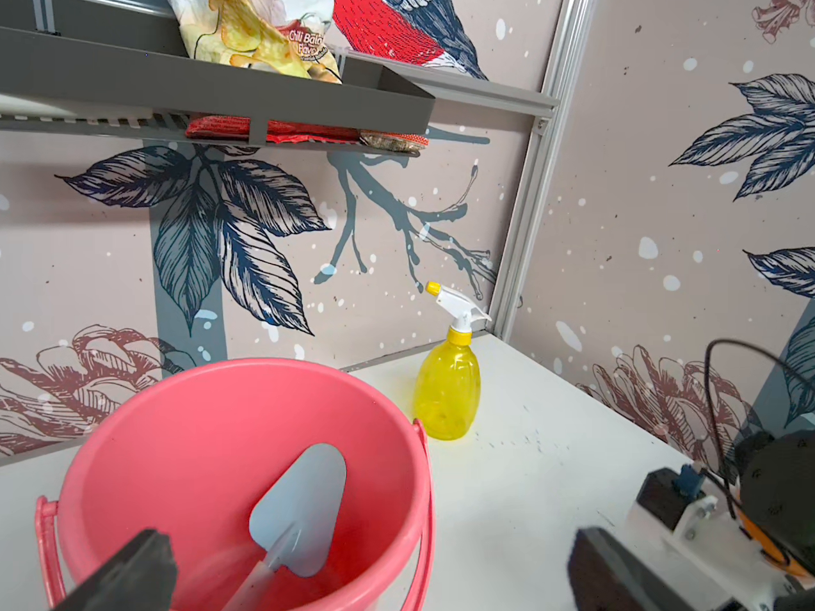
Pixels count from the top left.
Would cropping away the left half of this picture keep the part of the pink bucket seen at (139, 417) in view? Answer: No.
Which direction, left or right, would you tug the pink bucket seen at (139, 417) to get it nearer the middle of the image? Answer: Right.
